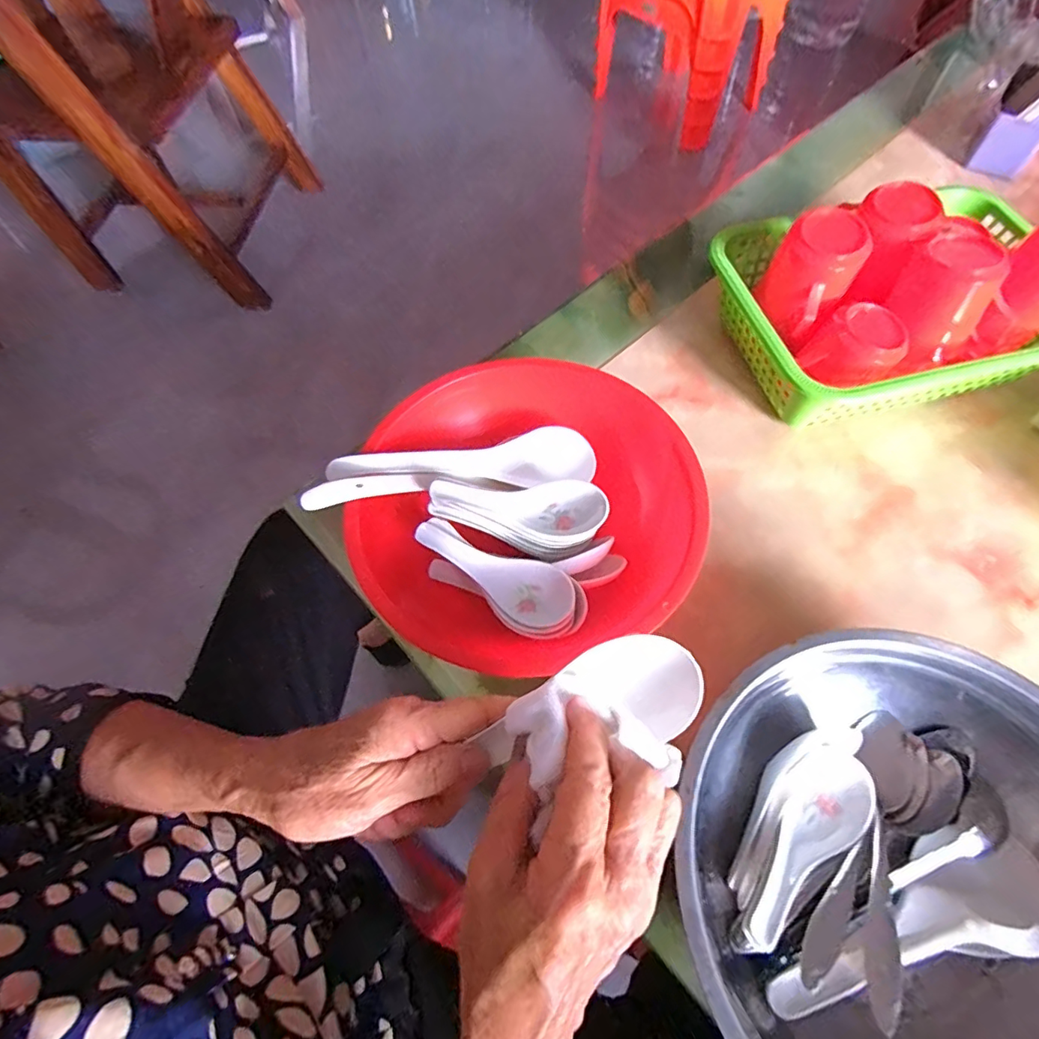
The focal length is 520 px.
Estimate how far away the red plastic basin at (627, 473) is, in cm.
40.4
